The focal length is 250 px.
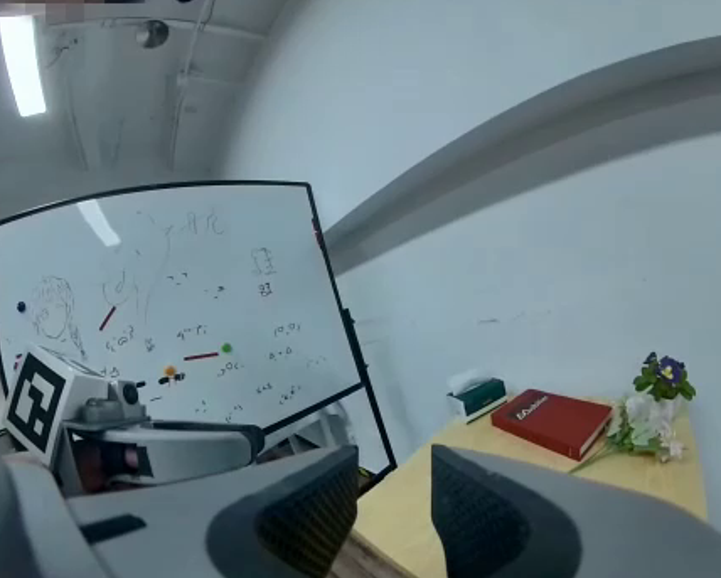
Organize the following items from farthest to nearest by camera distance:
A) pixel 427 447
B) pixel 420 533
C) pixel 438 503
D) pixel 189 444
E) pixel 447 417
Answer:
pixel 447 417
pixel 427 447
pixel 420 533
pixel 189 444
pixel 438 503

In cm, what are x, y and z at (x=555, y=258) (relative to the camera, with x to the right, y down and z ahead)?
(49.5, -9.3, 54.4)

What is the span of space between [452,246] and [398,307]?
0.34m

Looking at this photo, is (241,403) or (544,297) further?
(241,403)

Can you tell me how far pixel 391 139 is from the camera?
2.335 ft

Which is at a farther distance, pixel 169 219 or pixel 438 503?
pixel 169 219

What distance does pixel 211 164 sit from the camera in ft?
8.03

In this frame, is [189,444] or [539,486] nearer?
[539,486]

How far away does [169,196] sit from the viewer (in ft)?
2.42

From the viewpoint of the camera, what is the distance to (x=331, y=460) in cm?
8.5

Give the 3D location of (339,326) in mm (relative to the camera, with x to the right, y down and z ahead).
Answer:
(-84, 144, 986)

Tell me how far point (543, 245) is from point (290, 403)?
914 mm

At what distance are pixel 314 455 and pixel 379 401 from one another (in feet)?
4.00

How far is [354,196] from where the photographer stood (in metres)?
0.87

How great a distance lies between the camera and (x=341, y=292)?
1.29m

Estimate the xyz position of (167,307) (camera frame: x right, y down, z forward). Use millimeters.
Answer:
(-575, 40, 672)

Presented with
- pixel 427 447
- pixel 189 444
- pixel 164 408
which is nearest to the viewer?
pixel 189 444

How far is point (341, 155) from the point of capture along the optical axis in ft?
2.94

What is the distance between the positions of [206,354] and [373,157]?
794mm

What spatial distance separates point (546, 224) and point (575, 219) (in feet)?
0.24

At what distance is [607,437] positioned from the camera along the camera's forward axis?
1.001 ft

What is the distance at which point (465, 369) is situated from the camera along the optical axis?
0.80 metres

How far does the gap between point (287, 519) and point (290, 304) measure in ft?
2.87
